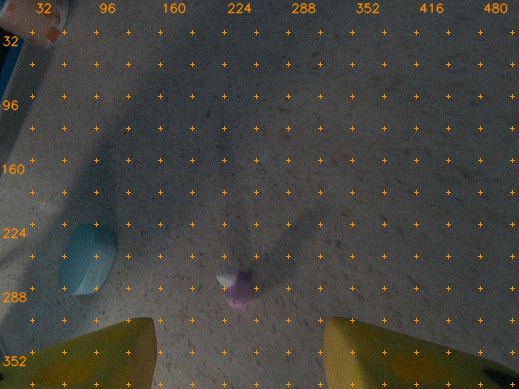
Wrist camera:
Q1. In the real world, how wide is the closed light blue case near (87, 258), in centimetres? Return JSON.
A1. {"value_cm": 4.2}

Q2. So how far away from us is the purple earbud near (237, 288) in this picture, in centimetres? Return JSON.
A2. {"value_cm": 20.2}

